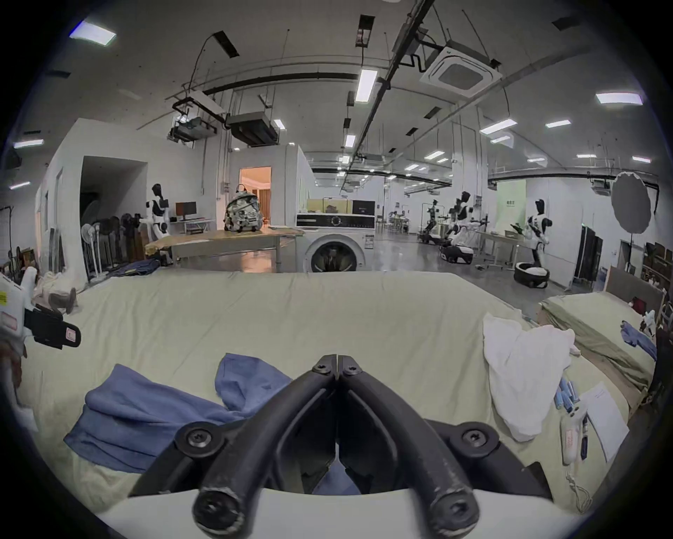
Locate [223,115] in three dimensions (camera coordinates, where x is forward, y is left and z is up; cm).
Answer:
(408.6, 331.7, 452.2)

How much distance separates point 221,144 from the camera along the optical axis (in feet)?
15.53

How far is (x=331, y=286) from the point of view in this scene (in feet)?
2.56

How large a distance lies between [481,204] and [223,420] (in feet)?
24.38

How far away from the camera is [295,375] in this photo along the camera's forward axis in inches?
13.35

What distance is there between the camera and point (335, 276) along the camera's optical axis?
2.930 ft

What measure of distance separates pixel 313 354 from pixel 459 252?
13.680 feet

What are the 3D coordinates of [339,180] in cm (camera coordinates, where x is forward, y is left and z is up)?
(758.7, -11.1, 363.2)

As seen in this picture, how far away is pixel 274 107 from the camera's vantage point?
17.834ft

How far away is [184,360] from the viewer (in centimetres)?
32.2

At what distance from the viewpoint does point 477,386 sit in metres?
0.28

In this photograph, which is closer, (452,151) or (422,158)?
(452,151)

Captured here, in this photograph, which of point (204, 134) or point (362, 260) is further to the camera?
point (204, 134)

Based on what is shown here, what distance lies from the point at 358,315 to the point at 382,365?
0.694 ft

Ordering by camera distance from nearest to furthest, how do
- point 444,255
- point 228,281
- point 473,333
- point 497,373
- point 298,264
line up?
point 497,373, point 473,333, point 228,281, point 298,264, point 444,255

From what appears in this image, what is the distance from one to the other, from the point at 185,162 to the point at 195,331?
6487mm

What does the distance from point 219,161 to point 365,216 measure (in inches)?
236.04

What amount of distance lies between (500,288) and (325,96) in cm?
749.1

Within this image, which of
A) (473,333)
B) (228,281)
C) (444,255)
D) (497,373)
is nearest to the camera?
(497,373)

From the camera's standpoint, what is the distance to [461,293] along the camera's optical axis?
0.73 m

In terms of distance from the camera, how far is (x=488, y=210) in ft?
17.02

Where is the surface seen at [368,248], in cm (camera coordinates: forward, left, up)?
(147.2, -24.1, 15.7)

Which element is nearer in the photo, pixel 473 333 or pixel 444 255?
pixel 473 333
